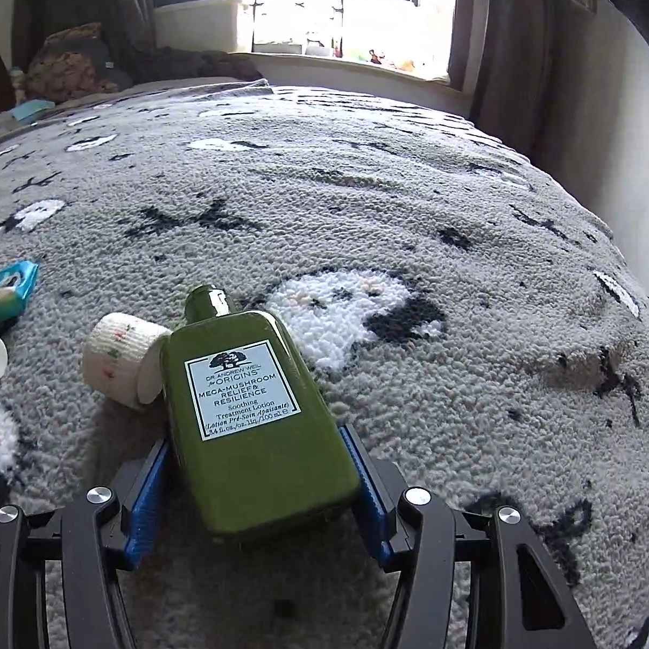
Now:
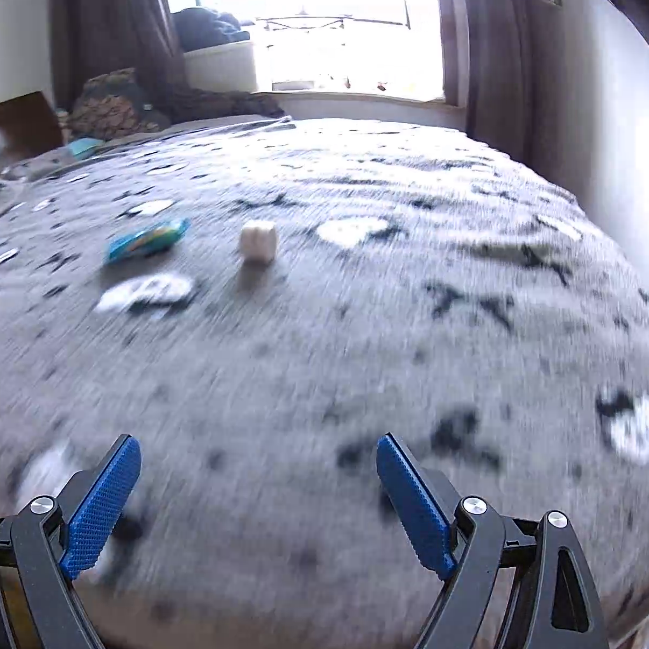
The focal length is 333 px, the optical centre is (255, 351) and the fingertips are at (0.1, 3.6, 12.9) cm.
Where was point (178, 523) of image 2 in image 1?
out of view
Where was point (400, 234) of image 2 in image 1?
[431, 324]
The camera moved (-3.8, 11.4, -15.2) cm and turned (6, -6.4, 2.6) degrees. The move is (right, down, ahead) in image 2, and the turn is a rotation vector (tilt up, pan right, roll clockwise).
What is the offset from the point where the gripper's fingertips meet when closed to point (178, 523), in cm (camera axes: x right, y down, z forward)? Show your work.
Same point in image 1: out of view, so can't triangulate
Estimated depth ~ 13.5 cm
Right of the camera ~ -3.5 cm
Down from the camera ~ 7.9 cm
From the fingertips = (right, down, depth) - fingertips = (-3.5, 7.9, 13.5) - (0.1, 3.6, 12.9) = (-3.6, 4.3, 0.6) cm
Between the fingers? no
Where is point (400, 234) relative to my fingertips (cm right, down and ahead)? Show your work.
Same point in image 1: (431, 324)
Lens distortion: too large to triangulate
Estimated depth ~ 29.7 cm
Right of the camera ~ 14.6 cm
Down from the camera ~ -11.7 cm
From the fingertips = (right, down, depth) - fingertips = (14.6, -11.7, 29.7) - (0.1, 3.6, 12.9) = (14.5, -15.3, 16.8) cm
Between the fingers? no
